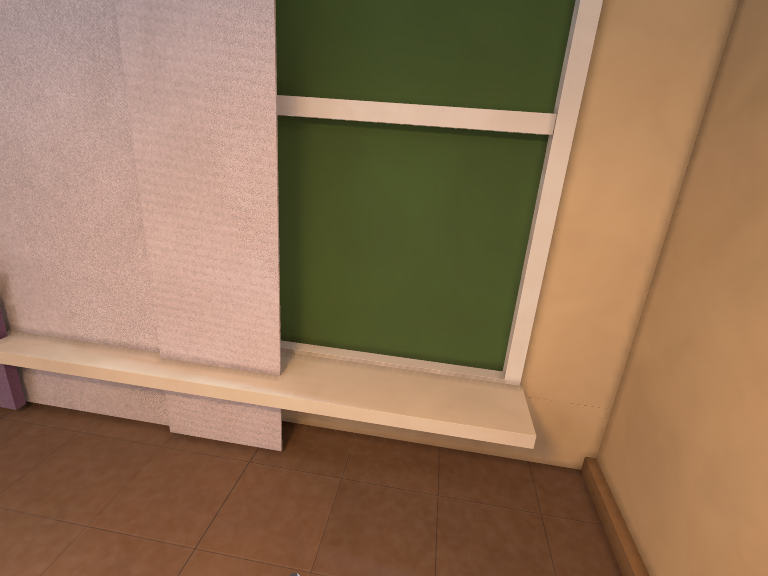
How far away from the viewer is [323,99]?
1.563 m

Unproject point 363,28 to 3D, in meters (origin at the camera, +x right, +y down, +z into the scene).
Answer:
(-0.077, -0.970, 1.548)

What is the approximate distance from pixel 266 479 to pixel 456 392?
0.887 meters

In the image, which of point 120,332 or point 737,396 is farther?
point 120,332

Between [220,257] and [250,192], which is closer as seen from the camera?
[250,192]

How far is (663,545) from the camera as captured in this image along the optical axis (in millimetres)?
1343

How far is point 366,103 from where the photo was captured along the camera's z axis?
1544 millimetres

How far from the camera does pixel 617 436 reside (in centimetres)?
173.7

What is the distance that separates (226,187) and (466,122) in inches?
35.78

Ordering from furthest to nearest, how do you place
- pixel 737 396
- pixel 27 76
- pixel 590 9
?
pixel 27 76 > pixel 590 9 > pixel 737 396

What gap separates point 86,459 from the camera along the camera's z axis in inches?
70.53

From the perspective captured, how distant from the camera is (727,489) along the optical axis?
3.615 feet

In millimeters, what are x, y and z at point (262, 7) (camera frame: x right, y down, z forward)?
(-381, -881, 1301)

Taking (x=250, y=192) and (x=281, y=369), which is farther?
(x=281, y=369)

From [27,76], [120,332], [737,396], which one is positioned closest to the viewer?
[737,396]

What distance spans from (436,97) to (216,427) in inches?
67.27

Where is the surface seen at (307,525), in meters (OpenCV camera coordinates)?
(-0.290, 0.900, 1.570)

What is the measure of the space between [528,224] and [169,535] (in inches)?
70.64

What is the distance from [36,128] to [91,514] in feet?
4.853

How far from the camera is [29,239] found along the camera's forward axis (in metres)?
1.764

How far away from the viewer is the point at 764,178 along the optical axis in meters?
1.104

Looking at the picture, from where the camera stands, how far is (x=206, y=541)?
58.29 inches

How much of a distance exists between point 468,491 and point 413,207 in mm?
1236
